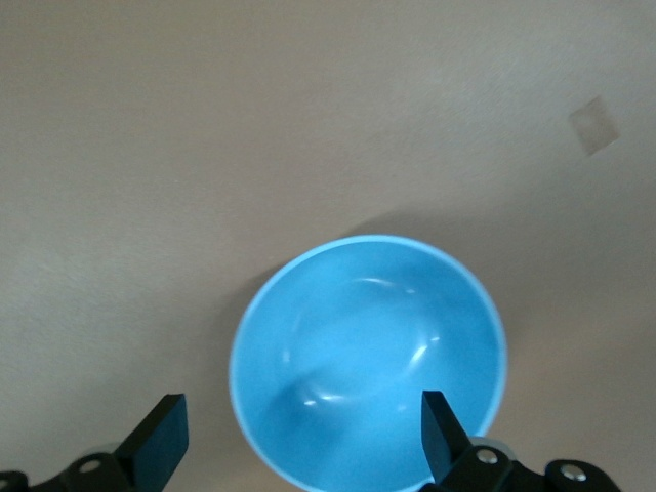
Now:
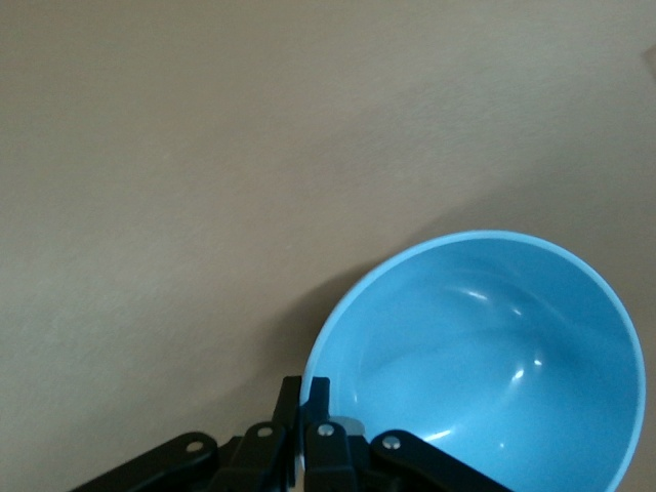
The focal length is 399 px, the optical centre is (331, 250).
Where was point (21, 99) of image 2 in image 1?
[68, 130]
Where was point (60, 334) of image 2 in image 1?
[89, 314]
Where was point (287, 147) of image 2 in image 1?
[274, 177]
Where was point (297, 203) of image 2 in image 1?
[280, 223]
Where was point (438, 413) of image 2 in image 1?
[381, 395]
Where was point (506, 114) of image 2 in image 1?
[454, 160]
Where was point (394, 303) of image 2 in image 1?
[350, 307]
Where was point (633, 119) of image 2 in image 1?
[559, 169]
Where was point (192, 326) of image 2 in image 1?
[191, 314]
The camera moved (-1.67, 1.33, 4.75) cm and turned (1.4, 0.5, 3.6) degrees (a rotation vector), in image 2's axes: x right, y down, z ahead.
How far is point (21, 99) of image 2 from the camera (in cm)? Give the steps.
Match in image 1: (68, 130)
Lens distortion: small
Without the rotation = (68, 130) rotated by (-1.4, -0.5, -3.6) degrees = (58, 157)
Shift in y = 157 − 99 = 58 px
Pixels from centre = 157 − 250 = -93 px
Depth = (focal length × move down − pixels from centre × move ahead) ÷ shift = (399 × 1.33 − (-93) × 4.75) ÷ 58 = (530.67 − (-441.75)) ÷ 58 = 972.42 ÷ 58 = 16.8 cm
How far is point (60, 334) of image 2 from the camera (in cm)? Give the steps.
Match in image 1: (89, 314)
Lens distortion: small
Without the rotation = (89, 314) rotated by (-1.4, -0.5, -3.6) degrees = (88, 340)
Shift in x = 88 − 60 = 28 px
Pixels from centre = 88 − 331 = -243 px
Depth = (focal length × move right − pixels from centre × move ahead) ÷ shift = (399 × (-1.67) − (-243) × 4.75) ÷ 28 = (-666.33 − (-1154.25)) ÷ 28 = 487.92 ÷ 28 = 17.4 cm
